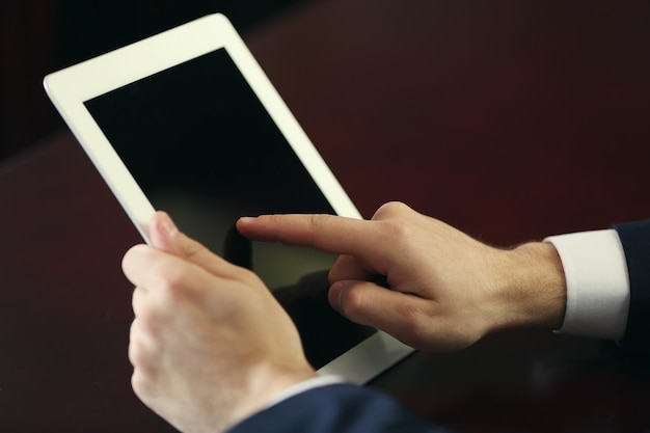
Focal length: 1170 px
A string stretched from the white shirt cuff at column 594, row 283 to the tablet at column 218, row 167 would measure 9.2 in.
Looking through the camera, the point at column 466, row 278 is about 26.1 in away.
The z-distance from the camera to the point at column 266, row 111 is 28.1 in.
Measured from the camera, the tablet at column 218, row 167 is 27.0 in away.
From the viewpoint of this photo, the white shirt cuff at column 594, row 283 is 27.3 in away.
The range from the camera to the point at column 79, row 281 is 28.0 in.
The picture puts the point at column 478, row 317 at a depth of 26.0 in.
From the point at column 79, row 281 to the point at column 478, row 317 it is 9.5 in.
